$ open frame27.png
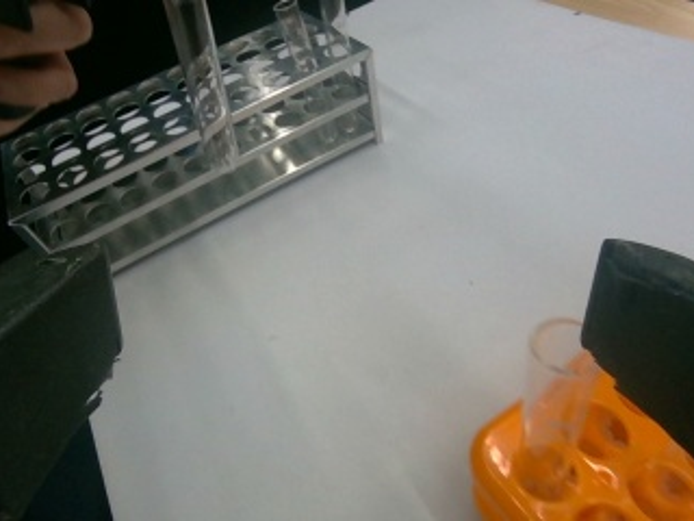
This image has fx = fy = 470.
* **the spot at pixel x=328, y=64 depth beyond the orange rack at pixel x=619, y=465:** 6.1 inches
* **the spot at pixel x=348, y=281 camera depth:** 10.9 inches
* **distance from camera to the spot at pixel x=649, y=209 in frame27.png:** 10.9 inches
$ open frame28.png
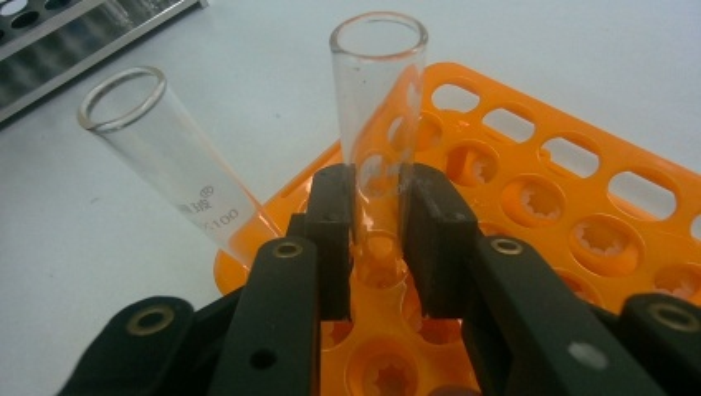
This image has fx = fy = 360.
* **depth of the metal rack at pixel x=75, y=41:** 10.0 inches
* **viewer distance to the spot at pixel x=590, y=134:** 4.7 inches
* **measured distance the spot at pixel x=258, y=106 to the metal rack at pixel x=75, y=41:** 6.1 inches
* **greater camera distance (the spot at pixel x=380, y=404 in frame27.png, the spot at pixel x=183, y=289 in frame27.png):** The spot at pixel x=183, y=289 in frame27.png
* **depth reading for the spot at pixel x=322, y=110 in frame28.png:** 8.3 inches
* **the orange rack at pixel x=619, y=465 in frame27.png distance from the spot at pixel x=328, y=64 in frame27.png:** 10.3 inches
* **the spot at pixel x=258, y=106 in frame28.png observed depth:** 8.6 inches
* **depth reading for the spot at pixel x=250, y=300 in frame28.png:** 2.3 inches
